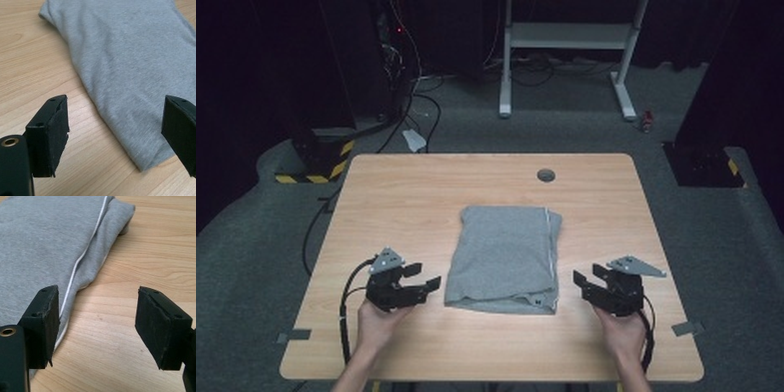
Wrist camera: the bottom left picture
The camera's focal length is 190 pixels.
Q: Calculate the distance from the surface at (x=87, y=383) to the surface at (x=13, y=297).
A: 116 millimetres
Q: What's the z-distance of the surface at (x=38, y=229) from the camera?
A: 227 millimetres
Q: Is the garment at (x=9, y=248) in excess of 130 millimetres from the lens? (yes/no)
A: yes
Q: Compute the depth of the surface at (x=87, y=383) in camera coordinates.
A: 146 millimetres
Q: From the camera, how far is the surface at (x=108, y=386)?
A: 144 millimetres
